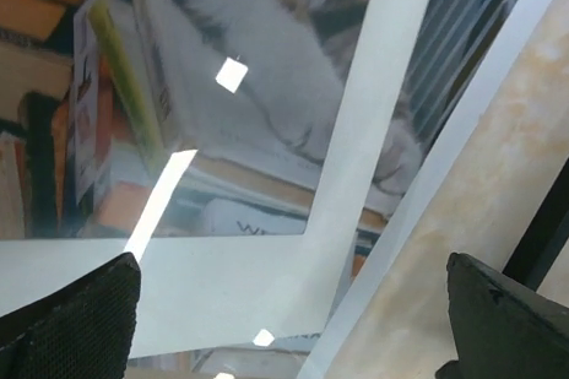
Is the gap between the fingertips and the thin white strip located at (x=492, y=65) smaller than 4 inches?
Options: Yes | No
No
